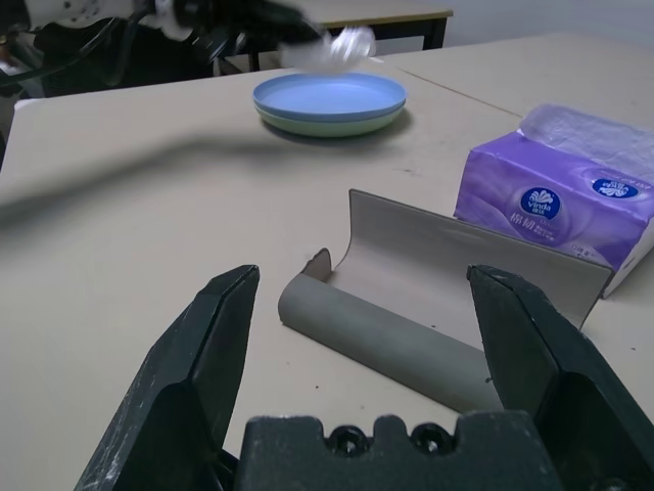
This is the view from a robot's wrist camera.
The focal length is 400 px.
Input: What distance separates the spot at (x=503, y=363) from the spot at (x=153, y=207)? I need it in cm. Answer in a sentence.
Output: The 3D distance between the spot at (x=503, y=363) and the spot at (x=153, y=207) comes to 31.0 cm.
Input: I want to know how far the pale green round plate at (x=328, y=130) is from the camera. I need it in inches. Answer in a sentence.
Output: The distance from the camera to the pale green round plate at (x=328, y=130) is 17.4 in.
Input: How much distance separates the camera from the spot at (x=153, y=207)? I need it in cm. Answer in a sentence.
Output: The camera is separated from the spot at (x=153, y=207) by 34.0 cm.
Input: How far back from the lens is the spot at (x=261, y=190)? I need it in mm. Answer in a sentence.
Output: In this image, the depth of the spot at (x=261, y=190) is roughly 366 mm.
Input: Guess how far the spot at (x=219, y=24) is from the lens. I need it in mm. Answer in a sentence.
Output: The camera sees the spot at (x=219, y=24) at a depth of 341 mm.
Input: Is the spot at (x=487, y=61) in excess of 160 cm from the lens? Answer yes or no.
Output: no
